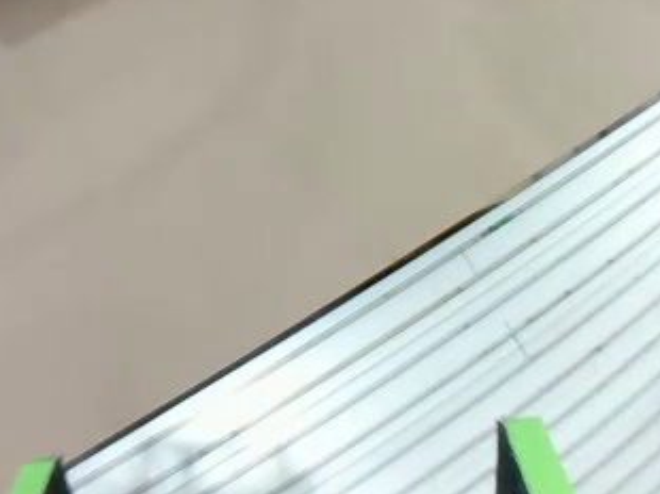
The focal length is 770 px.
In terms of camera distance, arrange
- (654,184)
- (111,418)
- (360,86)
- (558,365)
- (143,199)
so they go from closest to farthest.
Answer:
(111,418)
(143,199)
(360,86)
(558,365)
(654,184)

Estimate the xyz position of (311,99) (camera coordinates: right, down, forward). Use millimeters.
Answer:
(-13, -108, 555)

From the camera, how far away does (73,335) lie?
1.609 ft

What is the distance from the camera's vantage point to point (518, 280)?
27.69 inches

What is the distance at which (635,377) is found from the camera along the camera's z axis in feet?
2.315

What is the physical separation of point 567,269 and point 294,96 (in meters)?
0.327

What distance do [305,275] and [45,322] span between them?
17.9cm

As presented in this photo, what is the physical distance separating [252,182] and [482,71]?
20.3 cm

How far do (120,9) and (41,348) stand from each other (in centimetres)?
25.4

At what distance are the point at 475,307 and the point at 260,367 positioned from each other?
201 millimetres

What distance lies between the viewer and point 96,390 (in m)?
0.486

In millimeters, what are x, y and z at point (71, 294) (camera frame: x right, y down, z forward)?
(-172, 32, 495)

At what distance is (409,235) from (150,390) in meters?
0.210

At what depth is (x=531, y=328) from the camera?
696 millimetres

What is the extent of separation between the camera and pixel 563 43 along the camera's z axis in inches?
23.86

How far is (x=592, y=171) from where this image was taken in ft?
2.430

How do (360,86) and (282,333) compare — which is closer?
(282,333)

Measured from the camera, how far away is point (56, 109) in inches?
20.40

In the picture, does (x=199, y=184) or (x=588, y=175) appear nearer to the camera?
(x=199, y=184)

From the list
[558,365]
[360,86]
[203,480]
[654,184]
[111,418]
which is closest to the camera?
[111,418]

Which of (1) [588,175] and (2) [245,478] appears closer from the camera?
(2) [245,478]

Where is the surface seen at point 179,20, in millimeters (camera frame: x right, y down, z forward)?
(-110, -169, 549)

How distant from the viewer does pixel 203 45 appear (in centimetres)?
54.8
